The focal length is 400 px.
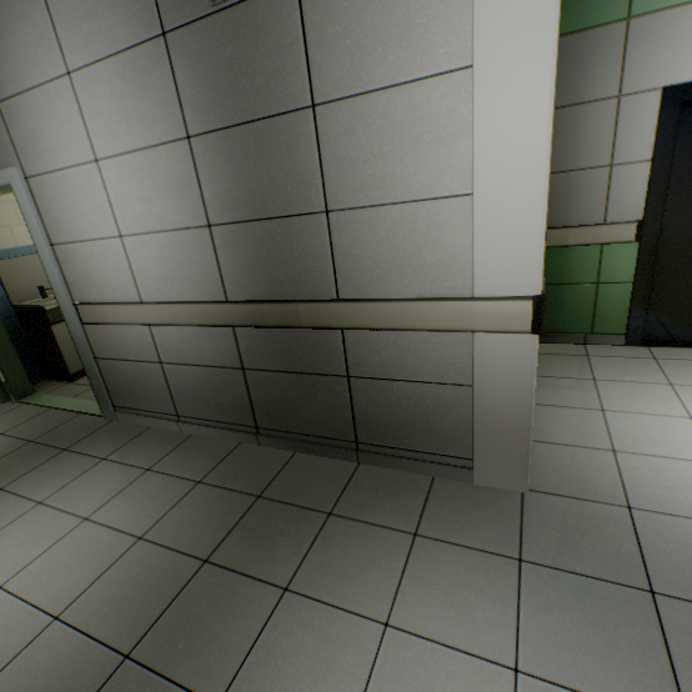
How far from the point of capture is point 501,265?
189 cm

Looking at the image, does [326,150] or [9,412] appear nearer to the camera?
[326,150]

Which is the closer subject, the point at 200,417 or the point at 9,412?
the point at 200,417

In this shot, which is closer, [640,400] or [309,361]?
[309,361]

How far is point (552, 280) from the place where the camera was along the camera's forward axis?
395 cm

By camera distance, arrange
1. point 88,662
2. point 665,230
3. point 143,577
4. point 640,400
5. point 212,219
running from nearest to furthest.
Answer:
point 88,662 < point 143,577 < point 212,219 < point 640,400 < point 665,230

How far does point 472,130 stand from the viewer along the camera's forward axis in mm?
1734

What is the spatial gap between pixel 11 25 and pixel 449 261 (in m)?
3.08

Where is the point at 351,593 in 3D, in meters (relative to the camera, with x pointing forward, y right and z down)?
(1.82, 0.02, 1.14)

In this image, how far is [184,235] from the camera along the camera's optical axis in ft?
8.43

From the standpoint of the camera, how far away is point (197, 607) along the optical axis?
1831 mm

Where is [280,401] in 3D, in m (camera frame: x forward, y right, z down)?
(2.79, -0.47, 0.39)

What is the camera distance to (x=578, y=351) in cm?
390

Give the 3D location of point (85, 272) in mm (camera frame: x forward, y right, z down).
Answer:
(3089, -2050, -571)

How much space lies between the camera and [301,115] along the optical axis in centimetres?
200

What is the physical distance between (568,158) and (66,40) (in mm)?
3774

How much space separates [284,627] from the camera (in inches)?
67.1

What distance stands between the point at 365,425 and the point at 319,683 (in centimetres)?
135

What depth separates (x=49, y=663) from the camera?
1.66 m

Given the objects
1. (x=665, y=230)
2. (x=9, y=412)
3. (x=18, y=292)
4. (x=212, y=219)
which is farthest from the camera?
(x=18, y=292)

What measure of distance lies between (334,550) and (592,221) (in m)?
3.51

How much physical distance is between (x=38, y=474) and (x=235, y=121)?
297 cm

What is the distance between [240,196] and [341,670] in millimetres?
2336
